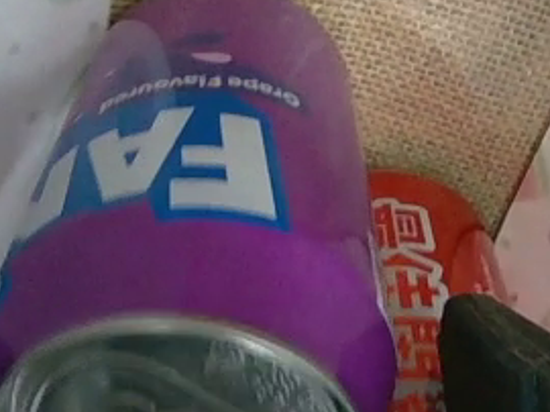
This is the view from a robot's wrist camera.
distant one of the surface at (388, 380), the purple can seen at (182, 333): The surface at (388, 380)
depth at the surface at (324, 325): 10.6 centimeters
camera range to the surface at (196, 353): 10.2 centimeters
nearest pick (the surface at (125, 272), the surface at (414, 56)): The surface at (125, 272)
camera range to the surface at (135, 331): 9.9 centimeters
distance from camera to the surface at (263, 125): 12.8 centimeters
